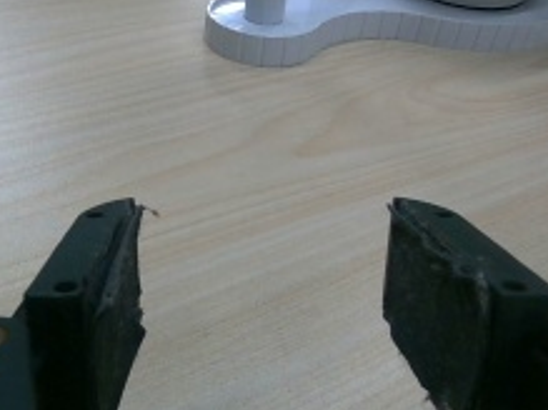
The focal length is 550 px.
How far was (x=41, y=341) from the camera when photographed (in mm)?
67

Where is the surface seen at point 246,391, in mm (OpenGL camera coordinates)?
(-7, -45, -133)

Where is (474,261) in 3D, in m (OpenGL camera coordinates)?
(0.028, -0.008, -0.080)

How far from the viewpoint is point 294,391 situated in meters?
0.135

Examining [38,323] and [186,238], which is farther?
[186,238]

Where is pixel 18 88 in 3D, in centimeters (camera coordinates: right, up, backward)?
(-10.8, 4.9, -21.8)

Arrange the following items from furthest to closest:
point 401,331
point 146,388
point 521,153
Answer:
point 521,153 > point 146,388 > point 401,331

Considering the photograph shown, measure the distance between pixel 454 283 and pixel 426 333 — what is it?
0.043ft

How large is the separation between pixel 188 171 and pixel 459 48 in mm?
182

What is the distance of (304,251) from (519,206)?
8.5cm

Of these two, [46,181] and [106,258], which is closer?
[106,258]

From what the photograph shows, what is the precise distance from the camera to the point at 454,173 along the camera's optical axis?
0.214m

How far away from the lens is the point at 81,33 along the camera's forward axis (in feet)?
0.862

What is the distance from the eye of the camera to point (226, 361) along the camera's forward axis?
0.138 m

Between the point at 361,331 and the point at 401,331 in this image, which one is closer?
the point at 401,331

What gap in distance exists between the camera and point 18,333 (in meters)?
0.064

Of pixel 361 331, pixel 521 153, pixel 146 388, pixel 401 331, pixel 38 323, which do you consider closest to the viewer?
pixel 38 323

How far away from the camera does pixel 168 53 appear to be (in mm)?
258

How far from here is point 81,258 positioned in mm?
75

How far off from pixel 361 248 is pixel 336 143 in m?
0.057

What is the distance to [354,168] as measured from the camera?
0.207 metres

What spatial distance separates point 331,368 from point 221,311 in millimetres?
33

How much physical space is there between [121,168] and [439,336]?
134mm
